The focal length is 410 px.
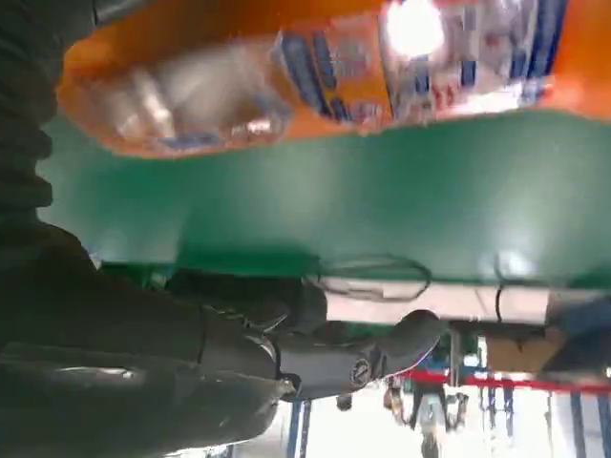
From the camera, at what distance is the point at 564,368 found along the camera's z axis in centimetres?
72.0

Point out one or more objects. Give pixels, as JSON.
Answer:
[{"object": "bottle", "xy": [358, 66]}]

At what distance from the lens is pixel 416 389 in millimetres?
4098

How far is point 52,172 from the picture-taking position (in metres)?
0.393

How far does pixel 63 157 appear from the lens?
366mm

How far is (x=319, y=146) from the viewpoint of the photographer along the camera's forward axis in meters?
0.315
